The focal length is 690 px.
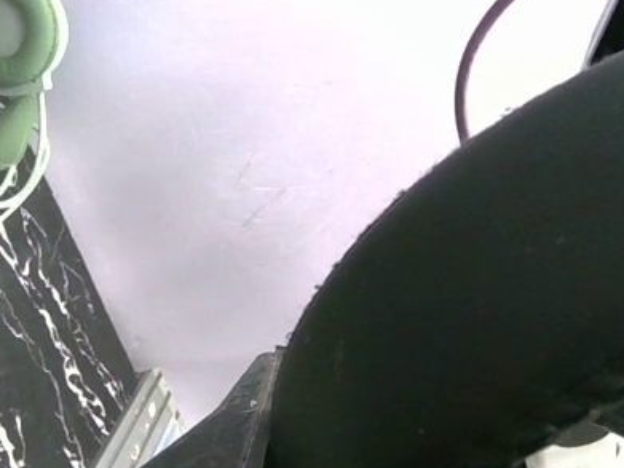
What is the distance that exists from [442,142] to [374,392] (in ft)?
2.239

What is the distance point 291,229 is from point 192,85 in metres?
0.182

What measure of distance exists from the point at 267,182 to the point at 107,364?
0.259m

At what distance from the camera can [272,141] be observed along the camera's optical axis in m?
0.737

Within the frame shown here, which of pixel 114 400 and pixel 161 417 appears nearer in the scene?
pixel 114 400

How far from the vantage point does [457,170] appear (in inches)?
2.92

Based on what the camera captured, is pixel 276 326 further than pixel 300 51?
Yes

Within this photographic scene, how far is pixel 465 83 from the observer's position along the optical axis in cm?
70.1

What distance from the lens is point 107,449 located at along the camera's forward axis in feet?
2.229

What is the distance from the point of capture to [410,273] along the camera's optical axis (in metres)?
0.071

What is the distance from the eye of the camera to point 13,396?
22.10 inches

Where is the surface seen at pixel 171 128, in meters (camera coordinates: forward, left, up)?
(0.738, 0.147, 0.110)

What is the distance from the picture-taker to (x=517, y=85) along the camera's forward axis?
703 millimetres

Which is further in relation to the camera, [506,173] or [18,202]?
[18,202]

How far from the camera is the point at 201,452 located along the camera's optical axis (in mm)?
92

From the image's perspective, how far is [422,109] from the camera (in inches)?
28.33

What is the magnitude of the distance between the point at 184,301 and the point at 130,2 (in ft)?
1.052

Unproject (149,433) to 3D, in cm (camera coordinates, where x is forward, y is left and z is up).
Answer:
(76.3, 18.3, -22.5)

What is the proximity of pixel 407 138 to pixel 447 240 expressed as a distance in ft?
2.208

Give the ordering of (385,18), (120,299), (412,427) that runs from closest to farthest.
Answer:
(412,427)
(385,18)
(120,299)

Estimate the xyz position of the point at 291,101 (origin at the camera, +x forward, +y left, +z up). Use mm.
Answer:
(724, 21, 135)

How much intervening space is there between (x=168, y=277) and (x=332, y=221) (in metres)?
0.198

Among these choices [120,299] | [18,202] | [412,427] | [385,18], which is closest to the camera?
[412,427]
